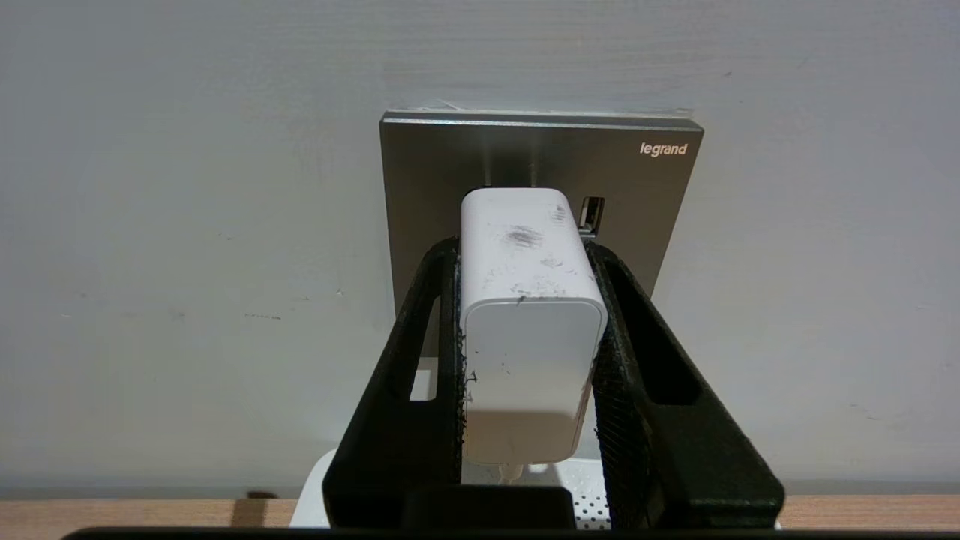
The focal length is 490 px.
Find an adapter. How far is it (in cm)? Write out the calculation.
Position in the image: (529, 322)
Opposite edges: (460, 326), (605, 326)
Size in pixels = 605 − 460 = 145 px
Physical size ≈ 2.9 cm
Depth = focal length × physical size / size in pixels = 490 × 2.9 / 145 = 9.8 cm
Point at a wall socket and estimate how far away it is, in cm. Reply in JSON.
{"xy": [419, 172], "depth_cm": 13.2}
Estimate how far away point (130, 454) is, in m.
0.214
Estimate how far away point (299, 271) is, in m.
0.159
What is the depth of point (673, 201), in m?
0.137
